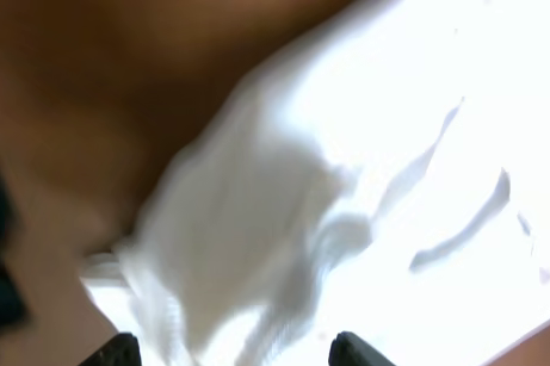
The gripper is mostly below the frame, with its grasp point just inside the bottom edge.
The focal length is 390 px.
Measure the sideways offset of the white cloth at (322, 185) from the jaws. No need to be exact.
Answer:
To be in line with the white cloth at (322, 185), the fingertips should slide 4 centimeters right.
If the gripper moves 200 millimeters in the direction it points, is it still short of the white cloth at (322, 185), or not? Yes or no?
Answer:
No.
